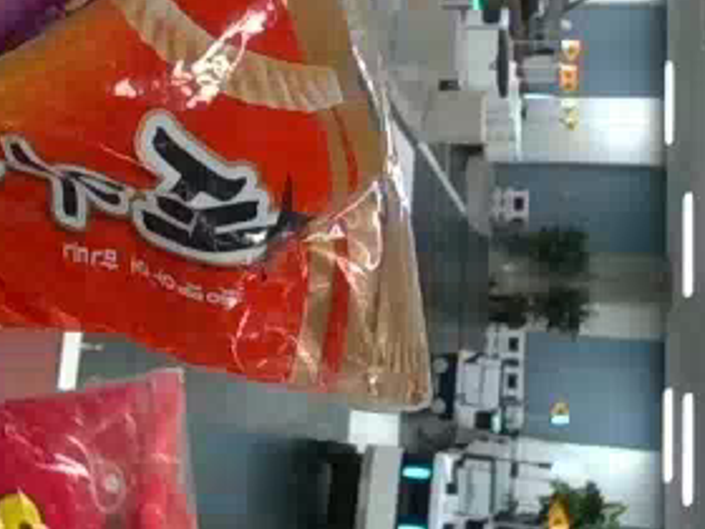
How far off is the surface at 162,527 from whoever took this picture? (in centimeters)
32.4 cm.
depth of the surface at 139,396
(in centimeters)
33.1 cm.
Which is closer to the camera if you compare the surface at 454,369 and the surface at 429,500?
The surface at 429,500.
What depth would a depth sensor at the camera report for the surface at 134,452? (in centimeters)
32.3 cm.
Q: distance between the surface at 139,396 and the surface at 454,369? (in centimeters)
860.3 cm.
